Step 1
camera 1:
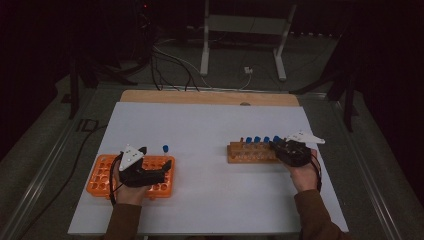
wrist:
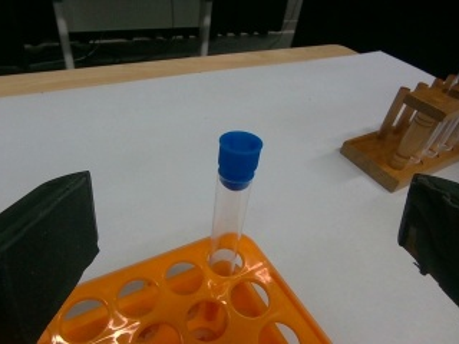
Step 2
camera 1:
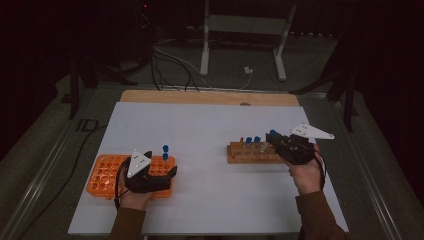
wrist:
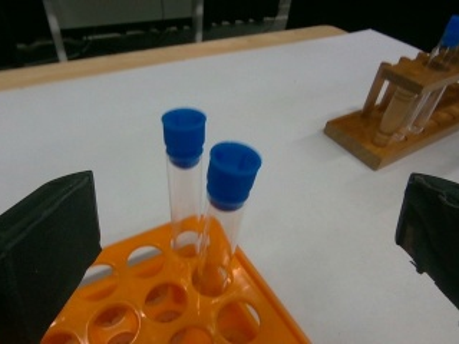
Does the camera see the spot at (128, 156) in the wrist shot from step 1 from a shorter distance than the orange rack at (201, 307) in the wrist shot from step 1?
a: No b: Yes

a

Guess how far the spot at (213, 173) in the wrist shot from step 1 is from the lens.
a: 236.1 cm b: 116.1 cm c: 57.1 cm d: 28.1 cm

d

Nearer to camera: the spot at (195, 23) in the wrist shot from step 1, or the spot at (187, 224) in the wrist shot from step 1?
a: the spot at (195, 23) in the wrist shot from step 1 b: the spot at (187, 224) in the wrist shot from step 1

b

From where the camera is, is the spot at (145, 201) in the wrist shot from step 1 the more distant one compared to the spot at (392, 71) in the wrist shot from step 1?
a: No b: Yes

a

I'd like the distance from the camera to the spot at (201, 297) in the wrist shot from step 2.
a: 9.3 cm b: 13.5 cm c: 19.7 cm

b

